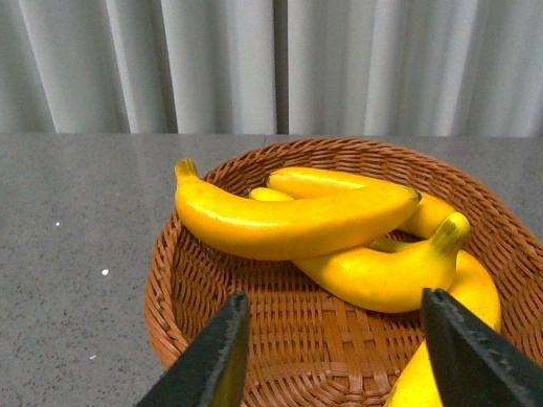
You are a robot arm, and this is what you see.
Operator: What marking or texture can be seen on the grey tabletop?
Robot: It has a fine speckled pattern with a few small white spots.
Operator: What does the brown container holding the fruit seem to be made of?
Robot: Woven wicker
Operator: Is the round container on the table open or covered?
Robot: Open
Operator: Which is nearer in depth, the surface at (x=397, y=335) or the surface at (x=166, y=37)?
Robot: The closer one is the surface at (x=397, y=335).
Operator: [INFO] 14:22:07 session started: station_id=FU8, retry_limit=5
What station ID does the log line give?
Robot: FU8
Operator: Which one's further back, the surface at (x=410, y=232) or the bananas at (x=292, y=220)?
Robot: The surface at (x=410, y=232) is the farther one.
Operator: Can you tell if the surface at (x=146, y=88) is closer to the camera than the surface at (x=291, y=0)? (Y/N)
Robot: N
